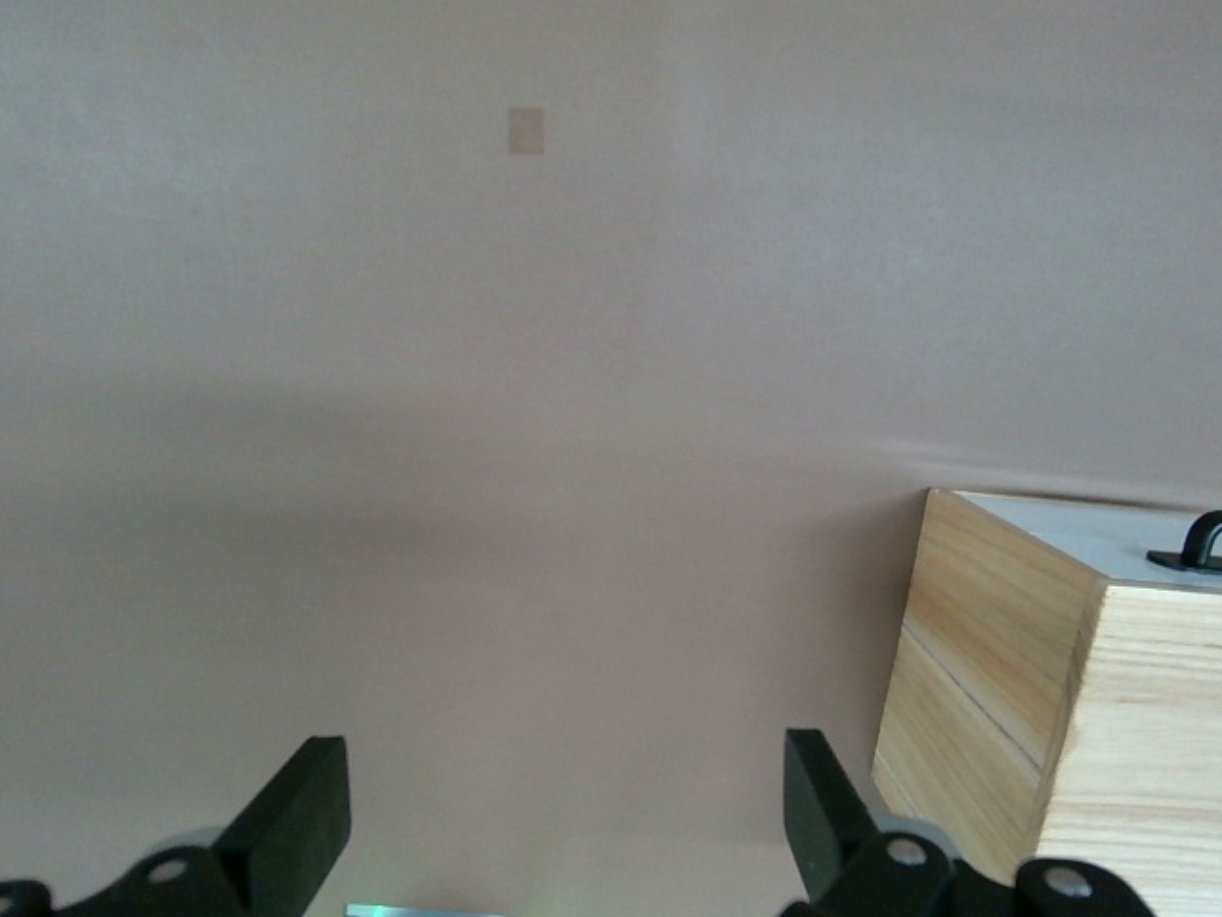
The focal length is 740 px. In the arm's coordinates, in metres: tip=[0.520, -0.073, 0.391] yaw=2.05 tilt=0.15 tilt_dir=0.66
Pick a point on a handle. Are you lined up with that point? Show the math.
Handle: pixel (1194, 543)
Where the gripper would land: (587, 424)
Gap right in the image ≈ 0.349 m
Gap up in the image ≈ -0.050 m
Image right, in the arm's axes = (cos(yaw), sin(yaw)) = (cos(2.05), sin(2.05)) = (-0.461, 0.887)
Image up, in the arm's axes = (-sin(yaw), cos(yaw)) = (-0.887, -0.461)
Move = gap right × image right + gap up × image up = 0.349 × (-0.461, 0.887) + (-0.050) × (-0.887, -0.461) = (-0.117, 0.333) m
Target = tip + move = (0.520, -0.073) + (-0.117, 0.333) = (0.403, 0.260) m
Distance to move = √((-0.117)² + 0.333²) = 0.353 m
Lined up (within 0.02 m)? 0.353 ≥ 0.02, so no
